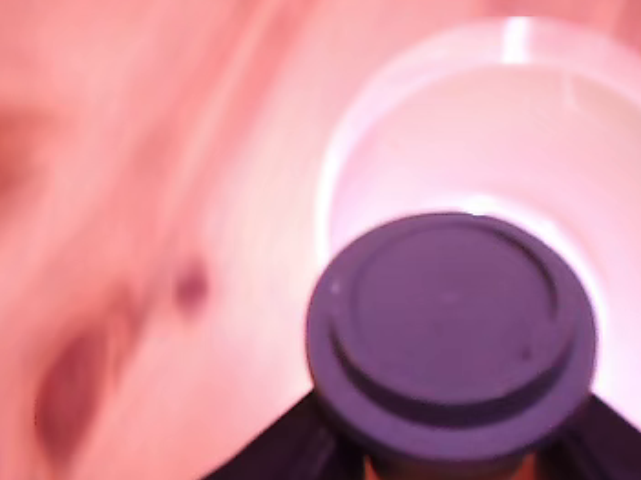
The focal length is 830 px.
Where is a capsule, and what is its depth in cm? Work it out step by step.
Location: (451, 342)
Edge pixels: (338, 254), (547, 442)
Apparent size = √((547 − 338)² + (442 − 254)²) = 281 px
Actual size ≈ 3.0 cm
Depth = focal length × actual size / apparent size = 830 × 3.0 / 281 = 8.9 cm
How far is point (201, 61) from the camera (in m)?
0.268
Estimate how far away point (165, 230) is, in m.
0.248
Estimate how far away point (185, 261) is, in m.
0.245
